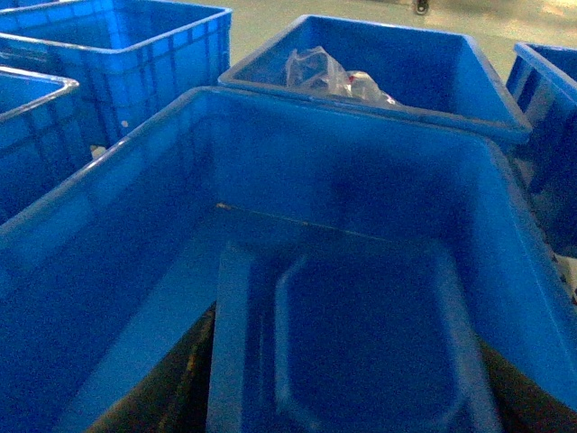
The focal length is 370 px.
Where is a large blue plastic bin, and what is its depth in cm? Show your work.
Position in the image: (343, 334)
Edge pixels: (215, 331), (471, 331)
Size in pixels = 471 - 215 = 256 px
True size ≈ 4.6 cm
Distance from the camera = focal length * true size / size in pixels = 370 * 4.6 / 256 = 6.6 cm
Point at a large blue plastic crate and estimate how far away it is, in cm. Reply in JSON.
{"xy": [135, 53], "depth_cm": 52.1}
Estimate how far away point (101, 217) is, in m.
0.273
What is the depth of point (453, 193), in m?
0.384
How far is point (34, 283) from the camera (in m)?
0.225
